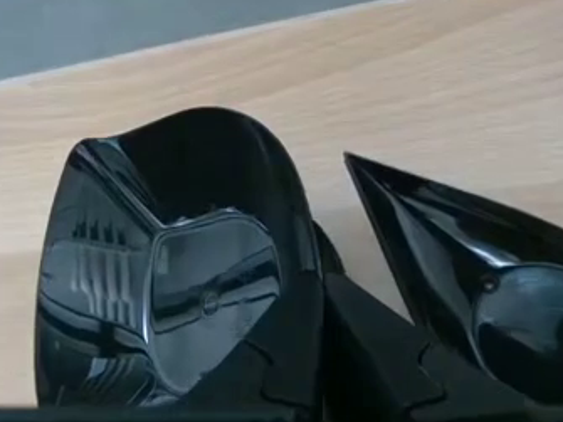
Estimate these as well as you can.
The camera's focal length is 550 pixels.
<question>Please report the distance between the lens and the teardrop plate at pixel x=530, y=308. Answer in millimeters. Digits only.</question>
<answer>140</answer>
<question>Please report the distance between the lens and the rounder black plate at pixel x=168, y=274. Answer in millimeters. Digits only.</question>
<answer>132</answer>
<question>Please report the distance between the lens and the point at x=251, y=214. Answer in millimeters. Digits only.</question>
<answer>129</answer>
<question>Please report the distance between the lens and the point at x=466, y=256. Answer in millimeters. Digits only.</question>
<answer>148</answer>
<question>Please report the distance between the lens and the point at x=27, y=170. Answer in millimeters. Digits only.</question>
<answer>227</answer>
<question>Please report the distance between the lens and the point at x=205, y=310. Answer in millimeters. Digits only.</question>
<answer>127</answer>
